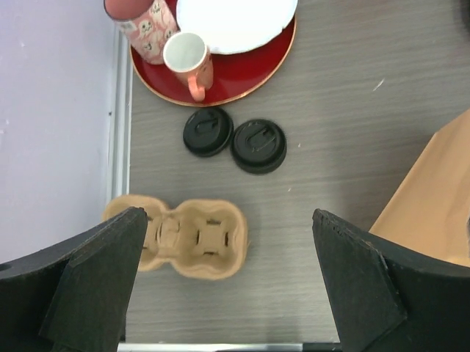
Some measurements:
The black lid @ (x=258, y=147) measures 8.5 centimetres across.
